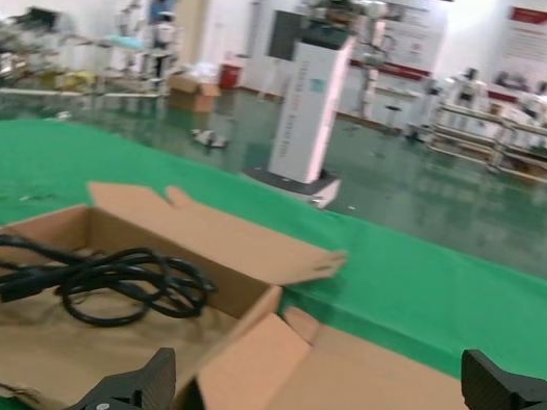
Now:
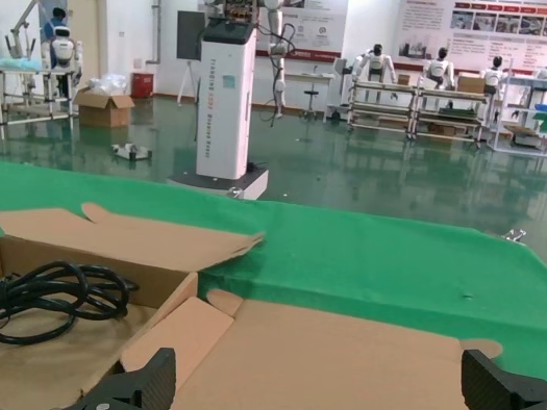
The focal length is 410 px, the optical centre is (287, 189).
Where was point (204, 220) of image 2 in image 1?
[283, 225]
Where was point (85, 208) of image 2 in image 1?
[170, 191]
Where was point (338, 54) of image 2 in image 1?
[427, 73]
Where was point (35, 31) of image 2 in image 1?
[144, 14]
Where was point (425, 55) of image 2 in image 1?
[523, 87]
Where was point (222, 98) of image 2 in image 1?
[307, 101]
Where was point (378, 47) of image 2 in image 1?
[473, 72]
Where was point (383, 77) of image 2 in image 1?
[473, 104]
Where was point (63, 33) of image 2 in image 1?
[168, 18]
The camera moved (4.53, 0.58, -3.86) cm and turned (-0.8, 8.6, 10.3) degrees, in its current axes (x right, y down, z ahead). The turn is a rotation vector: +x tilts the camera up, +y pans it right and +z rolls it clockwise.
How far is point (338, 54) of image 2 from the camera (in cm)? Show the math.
Match in image 1: (427, 73)
Lens distortion: small
With the camera's turn undone = (427, 73) rotated by (0.8, -8.6, -10.3) degrees = (340, 54)
Shift in x = 340 − 338 = 2 px, too small to triangulate
Depth by eye ≈ 641.4 cm
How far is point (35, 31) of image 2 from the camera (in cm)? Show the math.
Match in image 1: (144, 14)
Lens distortion: small
With the camera's turn undone = (144, 14) rotated by (0.8, -8.6, -10.3) degrees = (37, 30)
Shift in x = 37 − 35 = 2 px, too small to triangulate
Depth by eye ≈ 514.5 cm
